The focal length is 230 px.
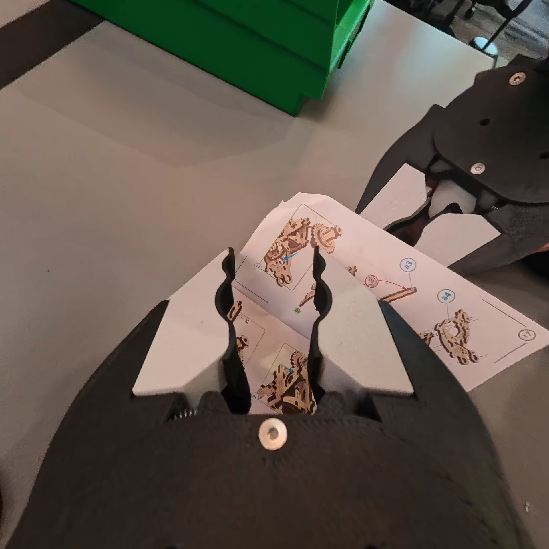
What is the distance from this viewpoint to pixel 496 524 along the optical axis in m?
0.04

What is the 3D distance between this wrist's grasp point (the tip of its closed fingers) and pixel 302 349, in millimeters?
70

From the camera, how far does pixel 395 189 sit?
138 millimetres

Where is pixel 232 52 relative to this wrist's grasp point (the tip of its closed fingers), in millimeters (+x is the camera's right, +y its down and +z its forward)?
(-37, -177, 48)

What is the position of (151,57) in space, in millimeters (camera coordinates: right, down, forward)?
(-117, -207, 219)

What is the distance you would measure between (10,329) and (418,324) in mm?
233

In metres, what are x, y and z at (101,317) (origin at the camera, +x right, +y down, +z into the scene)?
(-0.107, 0.027, 0.142)

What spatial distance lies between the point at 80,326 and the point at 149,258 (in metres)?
0.06

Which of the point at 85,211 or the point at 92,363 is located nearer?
the point at 92,363

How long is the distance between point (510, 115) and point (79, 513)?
200 mm

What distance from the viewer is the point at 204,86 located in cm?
22.1

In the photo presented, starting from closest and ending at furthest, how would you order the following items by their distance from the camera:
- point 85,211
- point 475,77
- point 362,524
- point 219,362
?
point 362,524, point 219,362, point 475,77, point 85,211

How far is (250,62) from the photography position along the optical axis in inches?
7.89

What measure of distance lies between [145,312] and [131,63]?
0.23 metres

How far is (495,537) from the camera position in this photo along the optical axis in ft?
0.13

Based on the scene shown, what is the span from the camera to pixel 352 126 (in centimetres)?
24.4

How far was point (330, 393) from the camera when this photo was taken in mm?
60

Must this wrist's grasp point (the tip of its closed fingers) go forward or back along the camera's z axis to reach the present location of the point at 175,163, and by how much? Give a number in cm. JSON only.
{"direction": "forward", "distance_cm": 3.6}

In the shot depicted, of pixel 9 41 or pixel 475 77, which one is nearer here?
pixel 475 77

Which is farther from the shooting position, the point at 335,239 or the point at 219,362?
the point at 335,239

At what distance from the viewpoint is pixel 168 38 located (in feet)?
0.69

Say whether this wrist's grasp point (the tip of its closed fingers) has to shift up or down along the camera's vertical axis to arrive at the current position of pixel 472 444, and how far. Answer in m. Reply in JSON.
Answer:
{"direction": "down", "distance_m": 0.053}

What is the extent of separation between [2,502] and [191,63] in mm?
338

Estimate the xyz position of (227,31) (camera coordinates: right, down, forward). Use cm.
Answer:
(-3.8, -19.6, 18.6)

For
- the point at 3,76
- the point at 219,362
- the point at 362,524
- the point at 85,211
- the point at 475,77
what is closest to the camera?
the point at 362,524

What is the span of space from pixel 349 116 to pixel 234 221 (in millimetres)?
183

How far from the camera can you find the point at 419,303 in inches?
5.06
